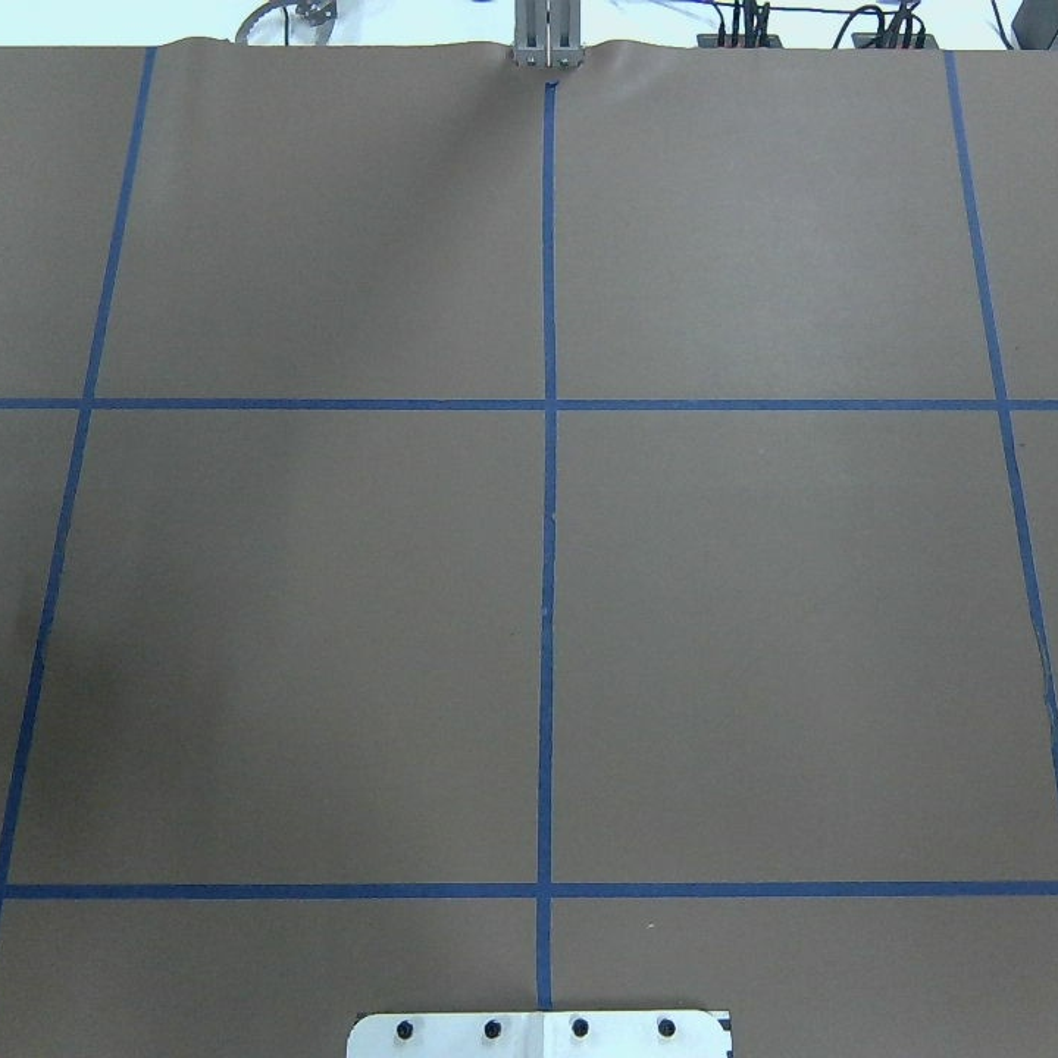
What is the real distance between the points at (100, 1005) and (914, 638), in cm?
66.8
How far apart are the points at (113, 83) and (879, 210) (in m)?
0.763
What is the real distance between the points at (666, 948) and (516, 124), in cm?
76.0
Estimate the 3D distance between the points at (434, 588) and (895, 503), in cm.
39.5
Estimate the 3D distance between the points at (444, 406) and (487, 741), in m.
0.294
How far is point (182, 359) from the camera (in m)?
0.908
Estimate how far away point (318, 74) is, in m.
1.026
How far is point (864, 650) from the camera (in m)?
0.826
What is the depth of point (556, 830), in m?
0.773
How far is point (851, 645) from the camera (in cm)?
82.7
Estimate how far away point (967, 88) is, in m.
1.029
